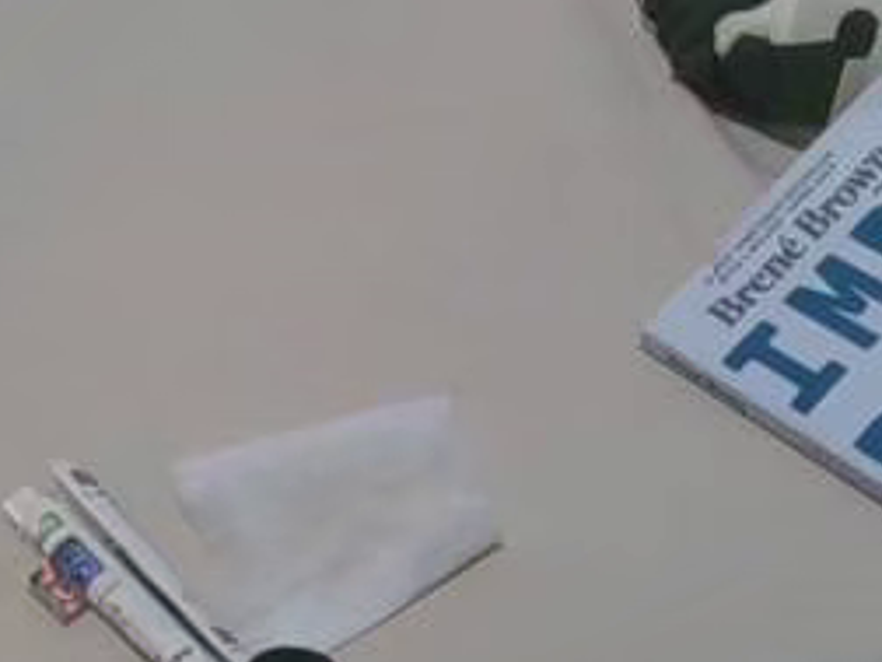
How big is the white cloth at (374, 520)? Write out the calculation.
True size: about 9.2 cm
Edges: (214, 569), (482, 488)
Size in pixels = sqrt((482 - 214)^2 + (569 - 488)^2) = 280 px
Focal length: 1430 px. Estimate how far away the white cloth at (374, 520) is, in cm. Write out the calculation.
Distance = focal length * true size / size in pixels = 1430 * 9.2 / 280 = 47.0 cm
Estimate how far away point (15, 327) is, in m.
0.550
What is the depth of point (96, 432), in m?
0.510
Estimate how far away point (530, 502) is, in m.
0.479
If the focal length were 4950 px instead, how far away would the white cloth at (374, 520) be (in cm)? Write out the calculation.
Distance = focal length * true size / size in pixels = 4950 * 9.2 / 280 = 162.6 cm
